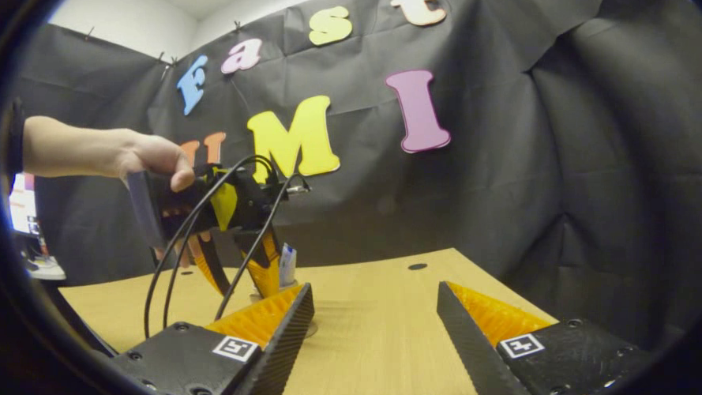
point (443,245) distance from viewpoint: 28.8 in
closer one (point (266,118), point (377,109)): point (377,109)
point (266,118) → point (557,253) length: 46.9 in
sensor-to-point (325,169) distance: 32.7 in
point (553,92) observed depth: 20.0 in
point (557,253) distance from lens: 23.1 in
